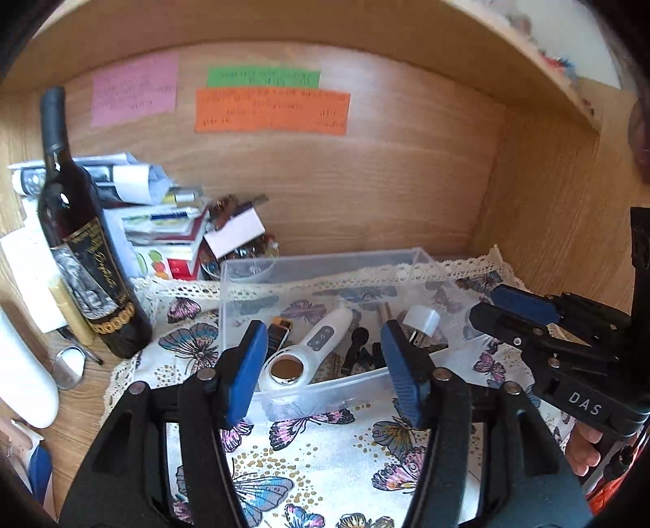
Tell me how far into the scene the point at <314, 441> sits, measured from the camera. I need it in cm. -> 17.7 centimetres.
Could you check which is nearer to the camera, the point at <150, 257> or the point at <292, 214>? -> The point at <150, 257>.
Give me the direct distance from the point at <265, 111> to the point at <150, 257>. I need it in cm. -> 22.8 centimetres.
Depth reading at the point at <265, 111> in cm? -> 27.5 centimetres.
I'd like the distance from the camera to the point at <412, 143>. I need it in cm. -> 34.5 centimetres.
